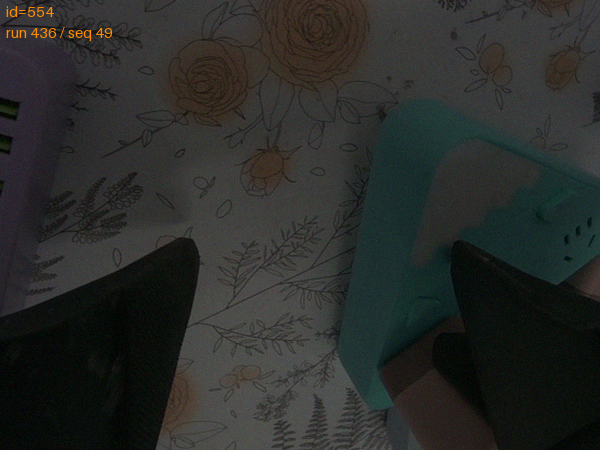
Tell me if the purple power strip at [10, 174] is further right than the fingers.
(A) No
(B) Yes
(A)

